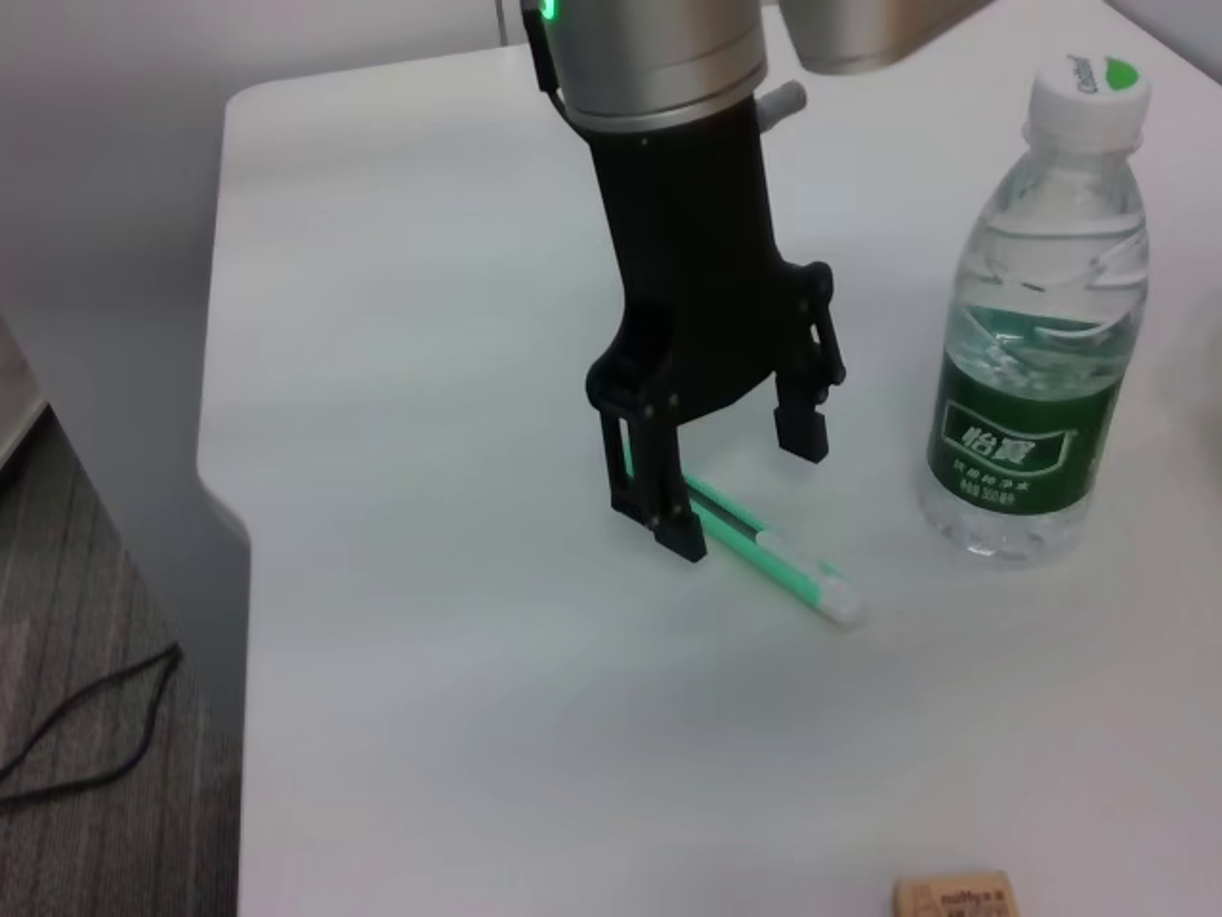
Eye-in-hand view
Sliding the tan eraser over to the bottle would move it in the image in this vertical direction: up.
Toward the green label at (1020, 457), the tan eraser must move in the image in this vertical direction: up.
